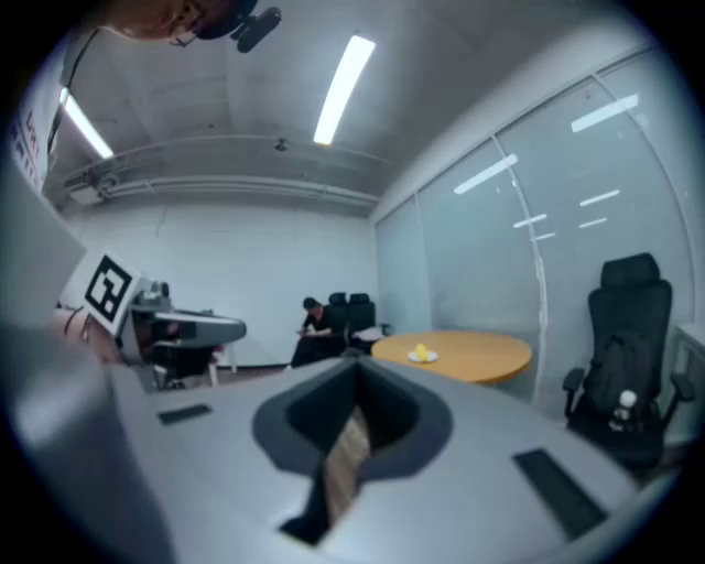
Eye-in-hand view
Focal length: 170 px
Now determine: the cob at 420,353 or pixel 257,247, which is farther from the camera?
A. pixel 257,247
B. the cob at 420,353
A
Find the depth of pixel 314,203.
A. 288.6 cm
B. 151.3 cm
A
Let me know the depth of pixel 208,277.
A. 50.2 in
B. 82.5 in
B
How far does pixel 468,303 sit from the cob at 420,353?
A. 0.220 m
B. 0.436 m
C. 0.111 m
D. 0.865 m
D
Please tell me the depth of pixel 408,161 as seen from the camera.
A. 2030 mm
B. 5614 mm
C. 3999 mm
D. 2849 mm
A
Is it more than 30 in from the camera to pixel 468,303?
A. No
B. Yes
B
